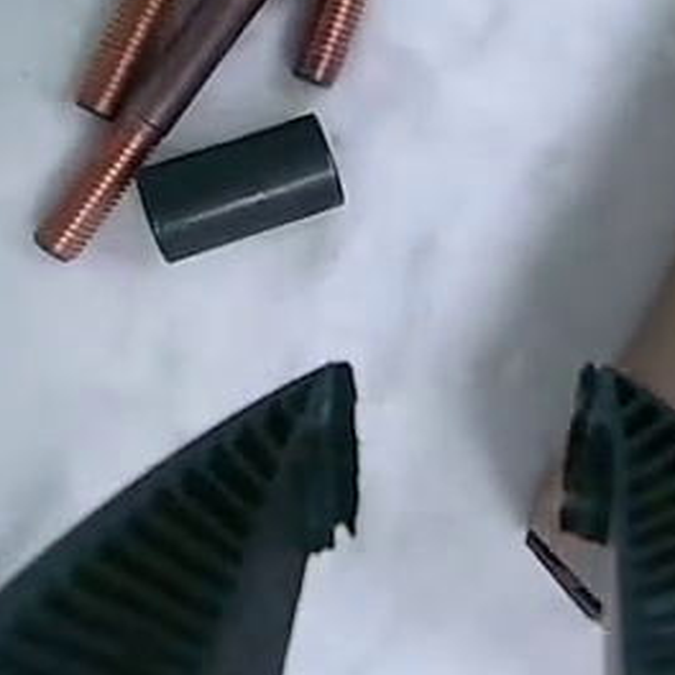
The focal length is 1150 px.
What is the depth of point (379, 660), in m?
0.22
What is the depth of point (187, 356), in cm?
21.9
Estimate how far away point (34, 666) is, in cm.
8.6
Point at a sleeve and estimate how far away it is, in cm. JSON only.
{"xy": [244, 187], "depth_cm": 20.8}
